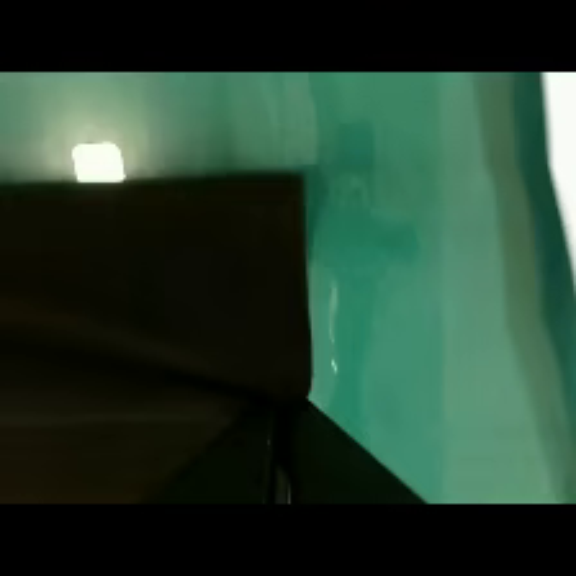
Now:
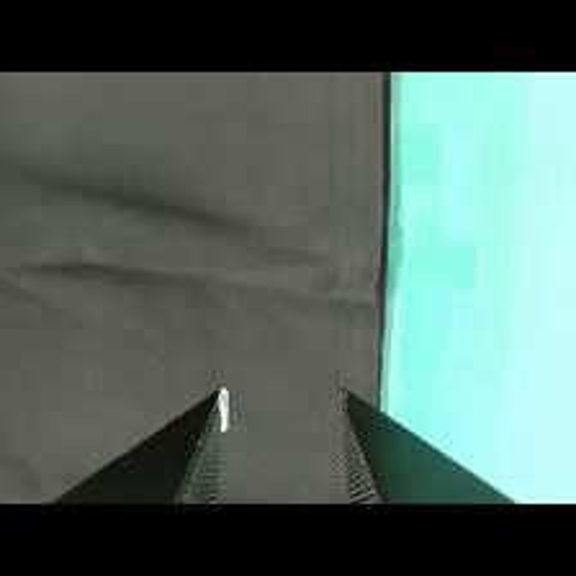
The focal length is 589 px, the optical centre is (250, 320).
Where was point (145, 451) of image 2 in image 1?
on the gripper
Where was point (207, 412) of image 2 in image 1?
on the gripper
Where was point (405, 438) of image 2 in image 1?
on the gripper
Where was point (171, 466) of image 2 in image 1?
on the gripper
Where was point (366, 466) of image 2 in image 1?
on the gripper
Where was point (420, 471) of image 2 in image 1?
on the gripper
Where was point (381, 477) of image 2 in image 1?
on the gripper
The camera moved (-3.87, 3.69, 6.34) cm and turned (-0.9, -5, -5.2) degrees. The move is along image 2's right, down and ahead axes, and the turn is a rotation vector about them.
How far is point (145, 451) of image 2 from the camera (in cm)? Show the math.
In image 1: it moves with the camera, so can't triangulate
Depth ≈ 12.7 cm
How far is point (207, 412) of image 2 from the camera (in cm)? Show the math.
In image 1: it moves with the camera, so can't triangulate
Depth ≈ 14.9 cm
